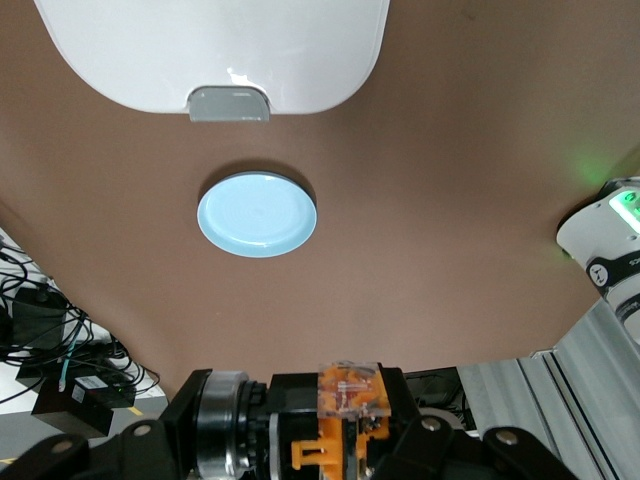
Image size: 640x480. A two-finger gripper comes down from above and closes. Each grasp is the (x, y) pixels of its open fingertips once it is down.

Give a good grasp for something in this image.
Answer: [[294, 216], [321, 216]]

